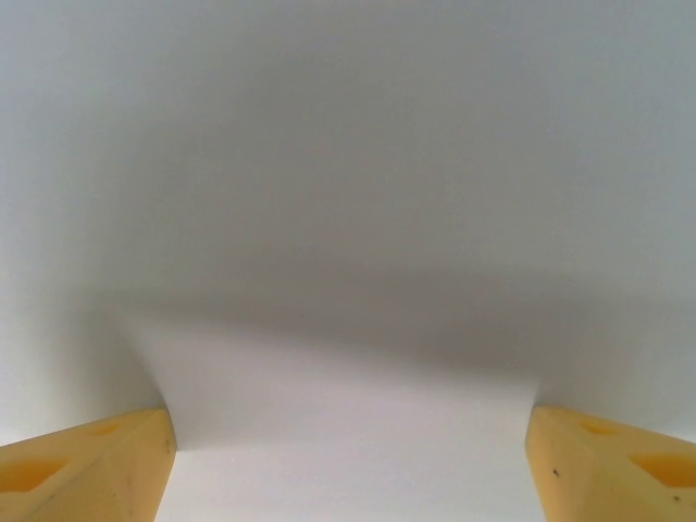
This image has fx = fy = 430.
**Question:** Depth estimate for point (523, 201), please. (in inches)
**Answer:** roughly 2.8 inches

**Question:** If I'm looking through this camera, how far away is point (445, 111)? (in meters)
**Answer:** roughly 0.066 meters

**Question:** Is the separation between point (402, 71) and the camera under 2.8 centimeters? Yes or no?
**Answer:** no

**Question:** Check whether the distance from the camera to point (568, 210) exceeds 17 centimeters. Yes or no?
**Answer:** no

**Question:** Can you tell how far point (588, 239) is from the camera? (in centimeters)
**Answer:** roughly 7.5 centimeters

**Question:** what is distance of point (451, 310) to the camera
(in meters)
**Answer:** roughly 0.080 meters

